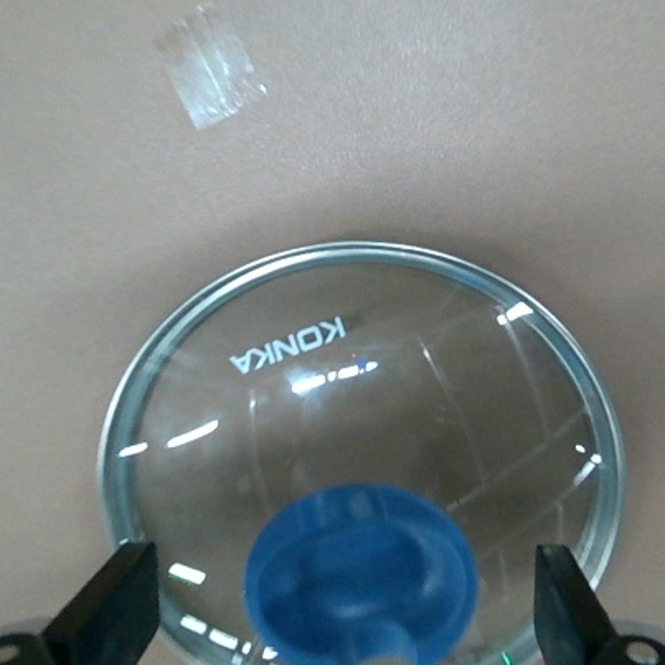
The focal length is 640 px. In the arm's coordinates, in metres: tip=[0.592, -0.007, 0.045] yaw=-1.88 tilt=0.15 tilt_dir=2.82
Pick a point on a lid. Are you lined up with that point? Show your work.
Lid: pixel (352, 391)
Where the gripper would land: (353, 520)
Error right in the image: about -0.002 m
Error up in the image: about 0.025 m
Image right, in the arm's axes = (cos(yaw), sin(yaw)) = (cos(-1.88), sin(-1.88)) = (-0.304, -0.953)
Image up, in the arm's axes = (-sin(yaw), cos(yaw)) = (0.953, -0.304)
Move = error right * image right + error up * image up = -0.002 * (-0.304, -0.953) + 0.025 * (0.953, -0.304) = (0.024, -0.006) m
Target = tip + move = (0.592, -0.007) + (0.024, -0.006) = (0.616, -0.013) m
Length of the move = sqrt(0.024^2 + (-0.006)^2) = 0.025 m
Lined up (within 0.02 m)? 0.025 >= 0.02, so no
